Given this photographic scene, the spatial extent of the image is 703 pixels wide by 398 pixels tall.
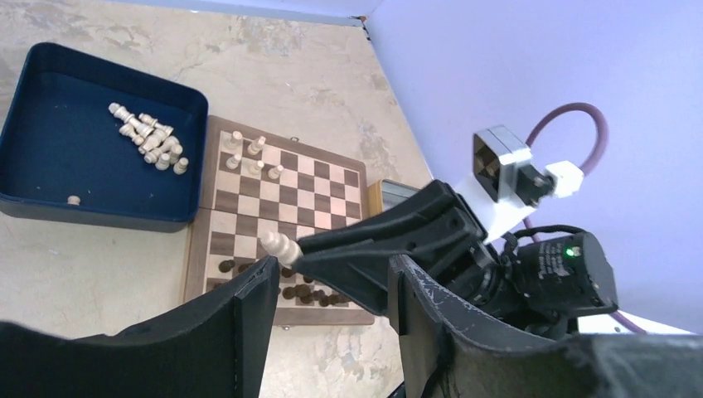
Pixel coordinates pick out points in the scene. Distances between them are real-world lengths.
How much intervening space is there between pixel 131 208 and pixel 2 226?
113mm

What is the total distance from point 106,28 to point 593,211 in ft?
2.77

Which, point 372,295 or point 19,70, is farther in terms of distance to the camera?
point 19,70

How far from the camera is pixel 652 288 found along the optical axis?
2.055 feet

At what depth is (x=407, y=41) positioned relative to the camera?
32.97 inches

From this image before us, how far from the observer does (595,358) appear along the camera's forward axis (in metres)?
0.03

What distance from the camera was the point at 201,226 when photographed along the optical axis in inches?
17.80

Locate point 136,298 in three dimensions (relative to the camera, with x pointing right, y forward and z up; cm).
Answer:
(-25.3, 40.5, -11.0)

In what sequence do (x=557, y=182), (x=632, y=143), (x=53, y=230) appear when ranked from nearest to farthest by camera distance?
1. (x=557, y=182)
2. (x=53, y=230)
3. (x=632, y=143)

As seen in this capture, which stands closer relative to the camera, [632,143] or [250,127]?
[250,127]

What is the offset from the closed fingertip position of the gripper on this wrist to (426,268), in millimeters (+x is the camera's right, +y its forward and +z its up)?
(57, 102, -21)

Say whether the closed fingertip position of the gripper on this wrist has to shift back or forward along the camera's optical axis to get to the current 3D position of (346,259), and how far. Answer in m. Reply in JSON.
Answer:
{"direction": "forward", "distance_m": 0.100}

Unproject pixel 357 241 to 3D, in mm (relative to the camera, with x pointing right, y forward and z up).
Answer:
(1, 261, -29)

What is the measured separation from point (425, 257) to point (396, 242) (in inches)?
0.88

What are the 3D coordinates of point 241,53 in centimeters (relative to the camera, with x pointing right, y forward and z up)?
(-19.8, 60.9, 25.6)

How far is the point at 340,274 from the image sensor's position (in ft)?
0.84

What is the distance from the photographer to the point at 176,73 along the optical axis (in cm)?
52.4

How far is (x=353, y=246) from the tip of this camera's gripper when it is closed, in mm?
102

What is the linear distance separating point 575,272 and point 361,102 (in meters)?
0.59

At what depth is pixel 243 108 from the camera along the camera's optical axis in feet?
1.89

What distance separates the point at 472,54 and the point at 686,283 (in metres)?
0.56

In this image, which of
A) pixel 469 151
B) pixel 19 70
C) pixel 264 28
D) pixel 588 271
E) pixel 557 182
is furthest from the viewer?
pixel 469 151

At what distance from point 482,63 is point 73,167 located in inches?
28.08

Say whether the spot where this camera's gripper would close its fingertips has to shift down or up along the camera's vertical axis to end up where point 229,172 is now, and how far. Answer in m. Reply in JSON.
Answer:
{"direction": "up", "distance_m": 0.066}

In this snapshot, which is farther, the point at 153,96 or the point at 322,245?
the point at 153,96

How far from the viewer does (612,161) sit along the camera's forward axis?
619 mm

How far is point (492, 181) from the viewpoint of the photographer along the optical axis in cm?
24.4
